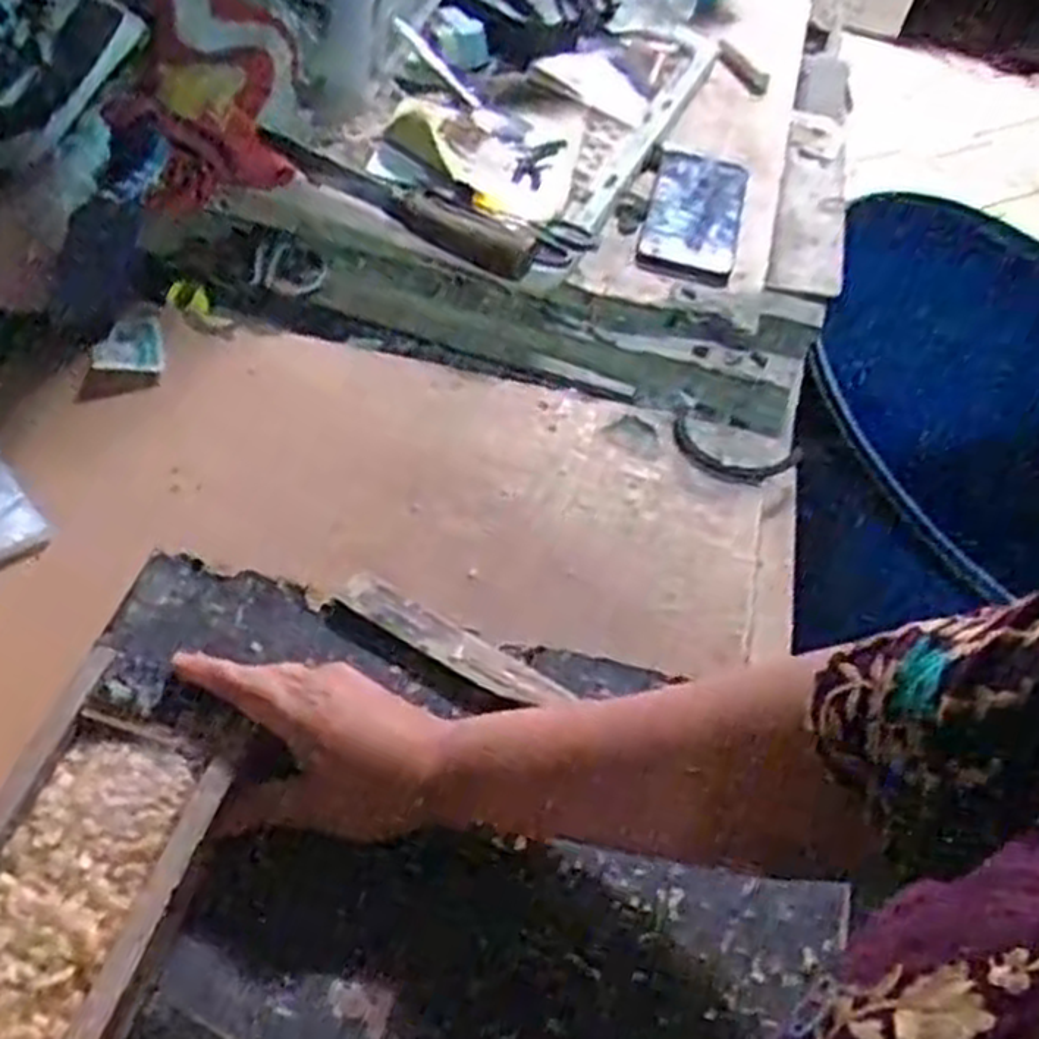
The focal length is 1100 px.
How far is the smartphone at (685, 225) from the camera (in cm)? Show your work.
Edge pixels: (709, 156), (679, 273)
True size across the line of sight ≈ 9.9 cm
Size in pixels = √((709 - 679)² + (273 - 156)²) = 121 px
Depth = focal length × true size / size in pixels = 1100 × 9.9 / 121 = 90.0 cm
